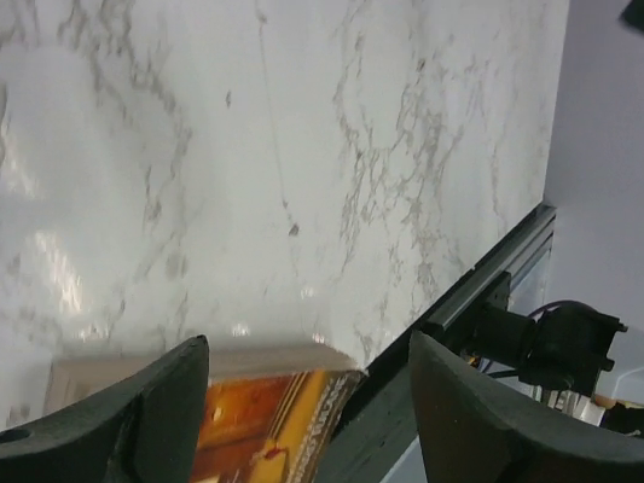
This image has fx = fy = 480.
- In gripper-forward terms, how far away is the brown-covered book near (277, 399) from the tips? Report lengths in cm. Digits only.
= 4.6
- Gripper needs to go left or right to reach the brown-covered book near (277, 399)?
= left
